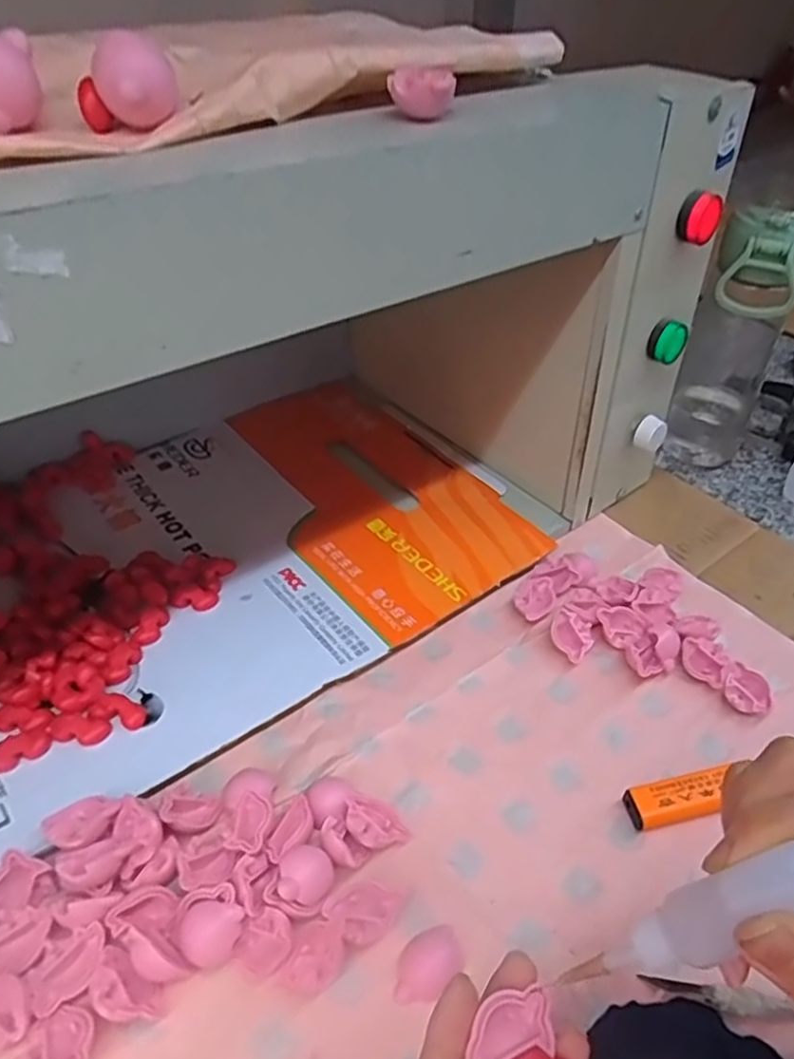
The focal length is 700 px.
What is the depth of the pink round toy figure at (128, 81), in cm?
26.0
